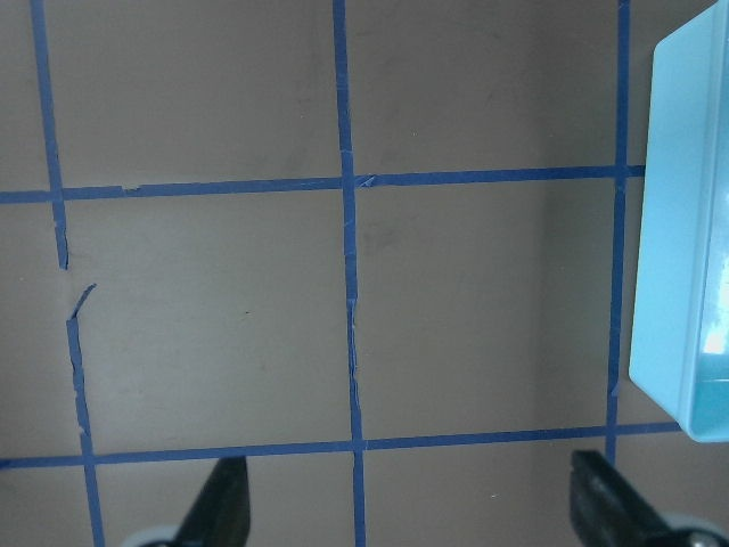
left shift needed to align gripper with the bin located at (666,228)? nope
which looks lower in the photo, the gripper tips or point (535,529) point (535,529)
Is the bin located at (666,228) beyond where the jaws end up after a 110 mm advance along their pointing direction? yep
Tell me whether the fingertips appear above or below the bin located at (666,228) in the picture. below
